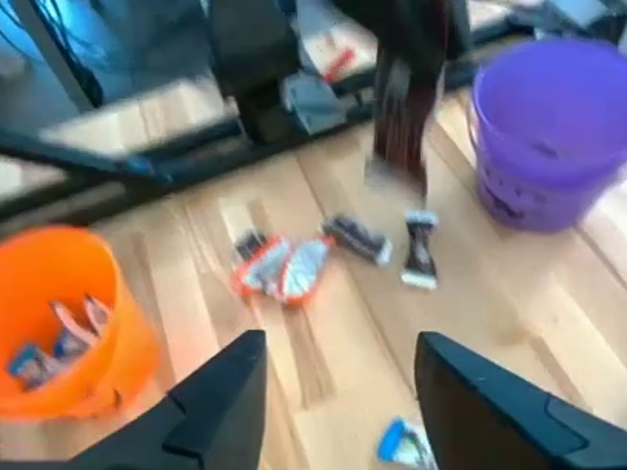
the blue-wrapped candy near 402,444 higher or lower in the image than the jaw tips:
lower
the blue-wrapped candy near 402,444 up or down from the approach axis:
down
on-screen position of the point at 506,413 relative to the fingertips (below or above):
below
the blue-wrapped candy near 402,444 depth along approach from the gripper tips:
8 in
